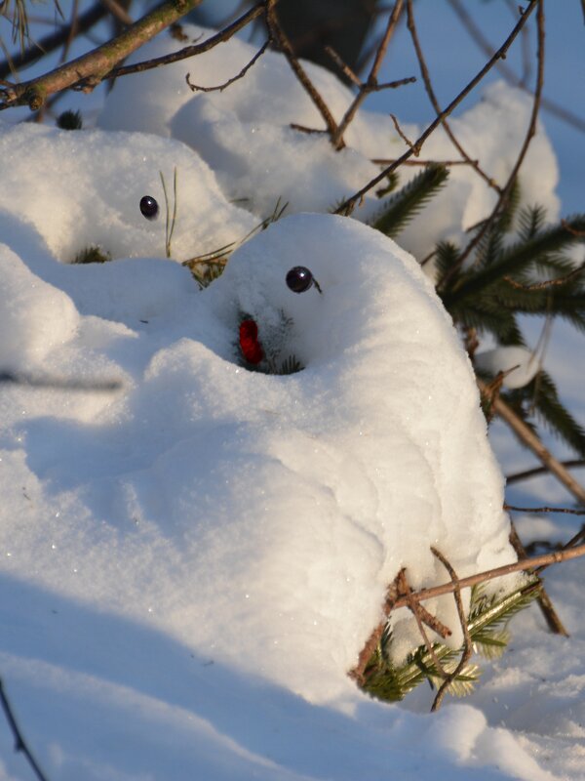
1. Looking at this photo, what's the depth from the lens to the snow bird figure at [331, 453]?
Roughly 50.5 centimetres
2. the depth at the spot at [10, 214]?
Roughly 62.7 centimetres
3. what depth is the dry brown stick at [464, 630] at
Roughly 54.5 centimetres
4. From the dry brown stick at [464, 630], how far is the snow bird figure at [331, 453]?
Roughly 10.3 centimetres
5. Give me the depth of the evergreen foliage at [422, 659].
Roughly 56.4 centimetres
